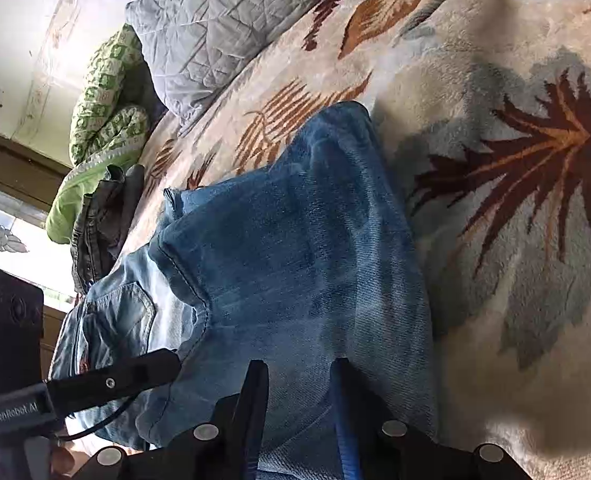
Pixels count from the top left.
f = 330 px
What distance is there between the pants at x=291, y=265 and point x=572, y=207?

4.9 inches

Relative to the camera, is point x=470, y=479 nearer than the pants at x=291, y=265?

yes

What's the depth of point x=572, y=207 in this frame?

3.4 inches

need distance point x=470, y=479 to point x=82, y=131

34.8 inches

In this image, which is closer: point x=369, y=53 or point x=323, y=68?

point x=369, y=53

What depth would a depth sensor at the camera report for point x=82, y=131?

25.4 inches

